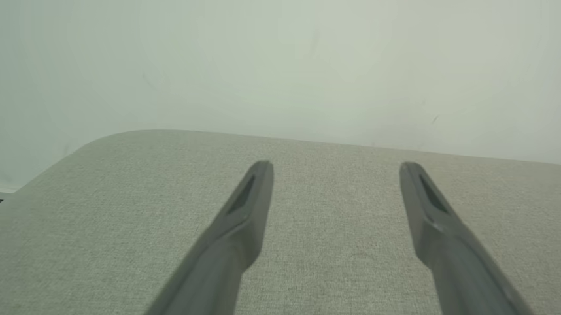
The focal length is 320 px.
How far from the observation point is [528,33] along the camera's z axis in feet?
1.77

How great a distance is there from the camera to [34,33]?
2.110 ft

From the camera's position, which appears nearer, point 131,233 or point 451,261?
point 451,261

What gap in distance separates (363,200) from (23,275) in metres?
0.30

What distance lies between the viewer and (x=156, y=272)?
0.841ft

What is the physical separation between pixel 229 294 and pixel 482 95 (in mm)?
700

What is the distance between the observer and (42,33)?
64.2 cm

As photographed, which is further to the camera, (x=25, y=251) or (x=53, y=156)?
(x=53, y=156)

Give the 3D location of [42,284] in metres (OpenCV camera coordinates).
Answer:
(-0.177, 0.095, 0.250)

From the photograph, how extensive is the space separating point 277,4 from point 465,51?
1.224 ft

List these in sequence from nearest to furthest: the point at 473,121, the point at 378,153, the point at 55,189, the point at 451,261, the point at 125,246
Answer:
the point at 451,261 → the point at 125,246 → the point at 55,189 → the point at 378,153 → the point at 473,121

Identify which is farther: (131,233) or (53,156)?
(53,156)

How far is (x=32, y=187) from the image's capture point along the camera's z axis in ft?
1.25

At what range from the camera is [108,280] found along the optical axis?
0.822 feet

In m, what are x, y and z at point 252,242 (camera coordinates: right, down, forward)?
(-0.007, 0.023, 0.087)

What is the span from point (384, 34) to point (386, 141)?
0.22 metres

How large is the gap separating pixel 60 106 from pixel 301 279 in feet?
2.25

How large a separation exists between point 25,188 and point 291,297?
0.34 metres

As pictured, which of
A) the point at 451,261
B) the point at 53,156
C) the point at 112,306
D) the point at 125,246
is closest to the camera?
the point at 451,261

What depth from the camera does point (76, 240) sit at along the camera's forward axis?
0.952ft

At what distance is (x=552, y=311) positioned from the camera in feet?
0.70

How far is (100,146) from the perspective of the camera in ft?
1.56

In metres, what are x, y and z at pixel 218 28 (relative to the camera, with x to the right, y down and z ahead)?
(-0.114, -0.242, 0.606)
